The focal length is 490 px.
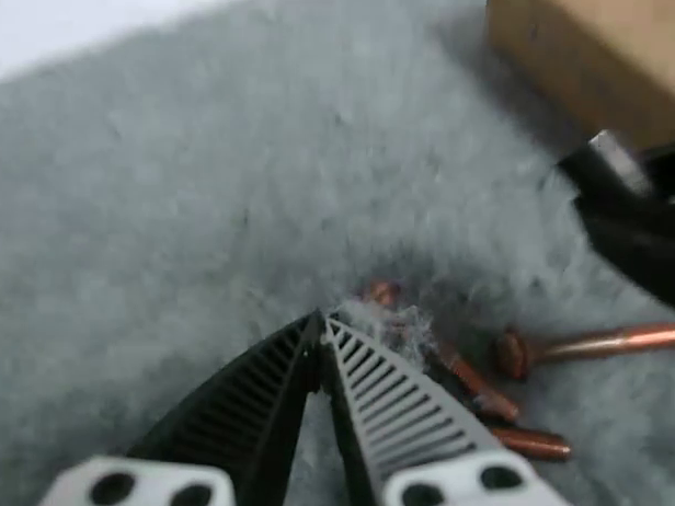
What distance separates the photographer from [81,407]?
0.685 feet

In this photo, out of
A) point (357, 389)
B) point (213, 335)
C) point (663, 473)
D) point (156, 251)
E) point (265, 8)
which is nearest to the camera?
point (357, 389)

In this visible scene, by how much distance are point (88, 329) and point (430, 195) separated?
17.7 centimetres

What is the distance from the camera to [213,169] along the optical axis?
0.283 metres

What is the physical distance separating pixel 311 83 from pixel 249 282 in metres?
0.150

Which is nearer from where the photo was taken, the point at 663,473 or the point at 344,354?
the point at 344,354

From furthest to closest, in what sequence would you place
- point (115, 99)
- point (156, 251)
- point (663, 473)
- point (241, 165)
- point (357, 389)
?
point (115, 99) → point (241, 165) → point (156, 251) → point (663, 473) → point (357, 389)

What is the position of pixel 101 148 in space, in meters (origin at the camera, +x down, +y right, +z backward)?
(-0.065, -0.146, -0.306)

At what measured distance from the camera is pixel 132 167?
293mm

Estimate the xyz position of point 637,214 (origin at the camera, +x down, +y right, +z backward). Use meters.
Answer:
(-0.010, 0.076, -0.127)

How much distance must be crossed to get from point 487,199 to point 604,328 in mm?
80

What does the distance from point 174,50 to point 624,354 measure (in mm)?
339

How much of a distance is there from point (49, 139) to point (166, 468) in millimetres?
307

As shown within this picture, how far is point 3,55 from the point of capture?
332mm

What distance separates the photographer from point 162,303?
0.766ft

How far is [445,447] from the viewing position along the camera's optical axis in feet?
0.269

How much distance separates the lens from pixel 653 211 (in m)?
0.124

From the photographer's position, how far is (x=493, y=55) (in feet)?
1.009

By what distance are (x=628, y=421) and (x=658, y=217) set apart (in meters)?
0.095

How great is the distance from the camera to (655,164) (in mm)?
141

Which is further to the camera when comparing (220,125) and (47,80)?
(47,80)

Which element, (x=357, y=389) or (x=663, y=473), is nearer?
(x=357, y=389)

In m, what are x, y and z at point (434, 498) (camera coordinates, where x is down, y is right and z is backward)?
(0.036, 0.014, -0.072)
